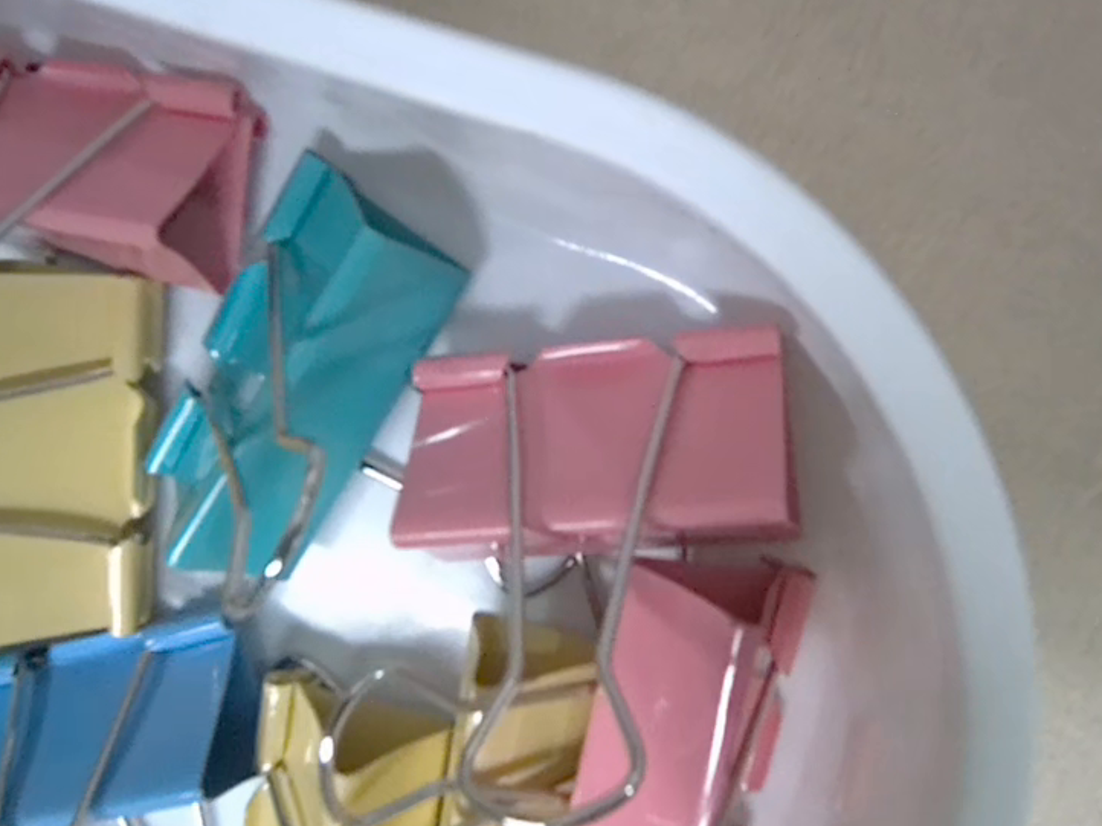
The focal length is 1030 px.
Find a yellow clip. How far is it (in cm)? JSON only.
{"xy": [45, 454], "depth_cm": 14.8}
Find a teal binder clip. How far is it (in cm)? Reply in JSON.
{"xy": [330, 319], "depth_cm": 14.0}
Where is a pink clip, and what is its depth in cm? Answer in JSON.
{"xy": [147, 211], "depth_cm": 13.7}
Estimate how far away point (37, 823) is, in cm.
15.1
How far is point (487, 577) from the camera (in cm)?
15.3
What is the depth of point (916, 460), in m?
0.078
